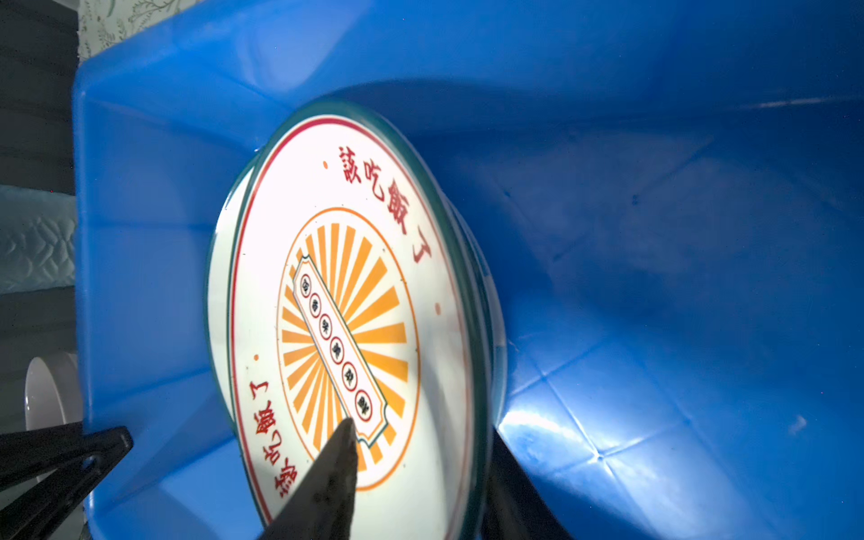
In camera coordinates, the orange-sunburst plate located at (336, 289) has a depth of 13.9 cm.
For the fingers to line up with the orange-sunburst plate located at (336, 289), the hand should shift 3.5 cm left.
